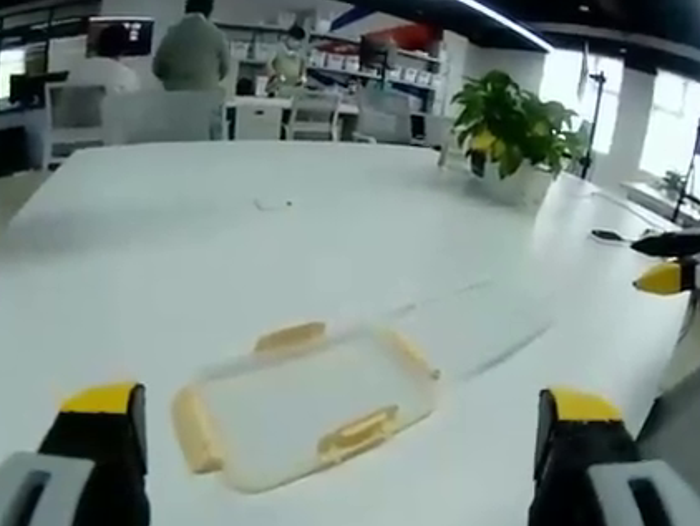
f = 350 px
> How much distance separates the camera from pixel column 307, row 287? Tell me briefly.
Roughly 0.38 m.
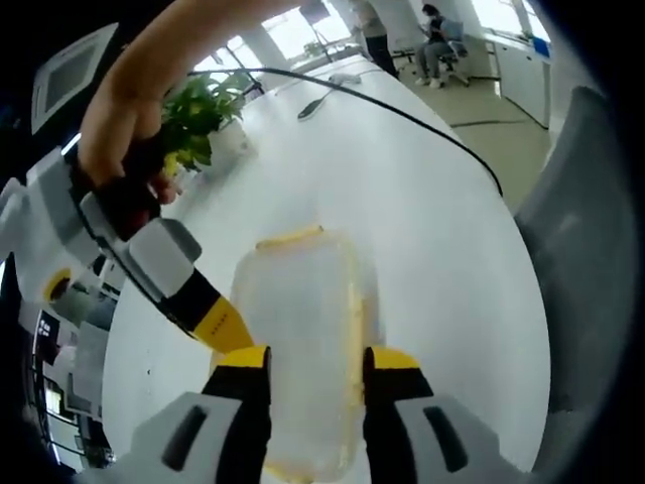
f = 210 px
> How much distance separates the camera from pixel column 439, row 329? Tell me briefly.
Roughly 0.15 m.
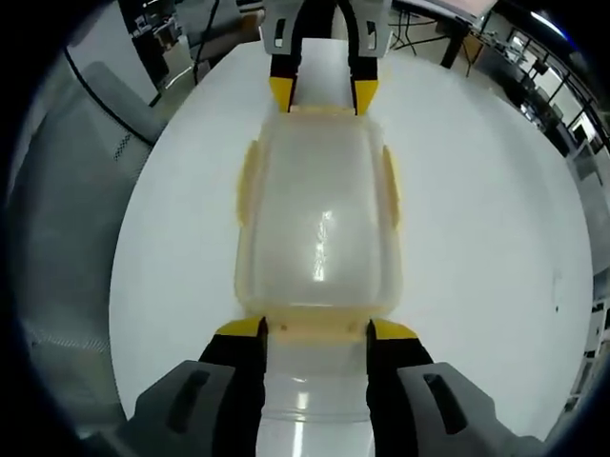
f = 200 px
> How much distance separates the camera from pixel column 252, row 91? Tell me briefly.
Roughly 0.19 m.
